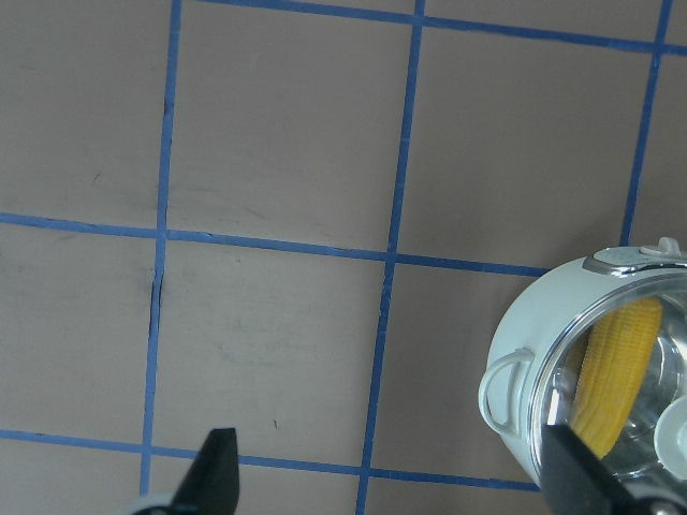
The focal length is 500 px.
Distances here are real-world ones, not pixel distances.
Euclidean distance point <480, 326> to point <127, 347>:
37.7cm
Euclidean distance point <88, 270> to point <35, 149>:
13.4cm
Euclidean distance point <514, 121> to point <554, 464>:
43.2cm
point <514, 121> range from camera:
50.4cm
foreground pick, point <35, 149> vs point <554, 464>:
Point <554, 464>
